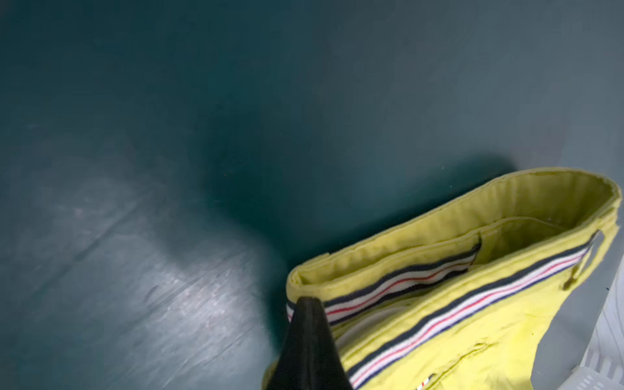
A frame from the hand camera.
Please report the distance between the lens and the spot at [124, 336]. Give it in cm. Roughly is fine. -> 9 centimetres
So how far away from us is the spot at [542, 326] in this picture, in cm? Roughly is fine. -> 18 centimetres
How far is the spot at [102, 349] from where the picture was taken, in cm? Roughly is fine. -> 8 centimetres
